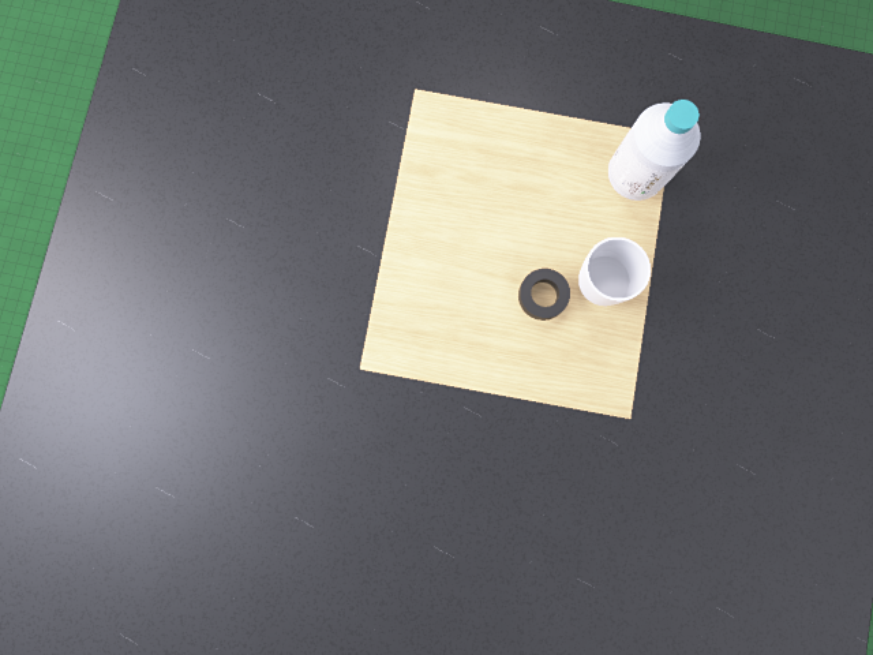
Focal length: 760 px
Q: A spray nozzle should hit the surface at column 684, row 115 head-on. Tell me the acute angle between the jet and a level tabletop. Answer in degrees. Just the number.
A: 90
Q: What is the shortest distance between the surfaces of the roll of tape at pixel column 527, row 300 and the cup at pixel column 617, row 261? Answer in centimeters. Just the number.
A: 1.4
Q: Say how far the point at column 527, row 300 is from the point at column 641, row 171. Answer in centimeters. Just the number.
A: 18.7
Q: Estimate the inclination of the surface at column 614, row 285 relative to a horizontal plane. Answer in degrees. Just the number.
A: 0
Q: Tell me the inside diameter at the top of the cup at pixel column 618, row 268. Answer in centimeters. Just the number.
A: 6.5
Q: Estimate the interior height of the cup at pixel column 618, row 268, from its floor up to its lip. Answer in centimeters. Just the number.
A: 5.9
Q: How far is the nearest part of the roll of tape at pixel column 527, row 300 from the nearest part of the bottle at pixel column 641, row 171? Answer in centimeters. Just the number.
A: 12.6
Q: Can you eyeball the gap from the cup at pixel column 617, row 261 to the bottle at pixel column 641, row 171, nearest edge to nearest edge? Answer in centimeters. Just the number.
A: 6.9
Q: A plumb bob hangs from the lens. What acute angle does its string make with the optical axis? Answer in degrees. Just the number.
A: 8
